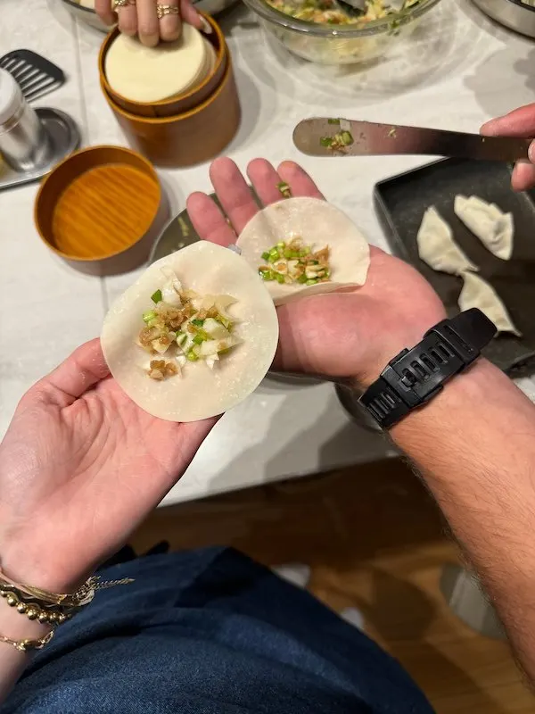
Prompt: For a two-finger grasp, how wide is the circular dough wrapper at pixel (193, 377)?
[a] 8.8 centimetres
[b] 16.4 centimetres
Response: a

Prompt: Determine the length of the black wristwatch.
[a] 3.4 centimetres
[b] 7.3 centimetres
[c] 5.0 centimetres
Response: b

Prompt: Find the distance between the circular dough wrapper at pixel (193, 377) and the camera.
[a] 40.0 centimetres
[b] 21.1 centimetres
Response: a

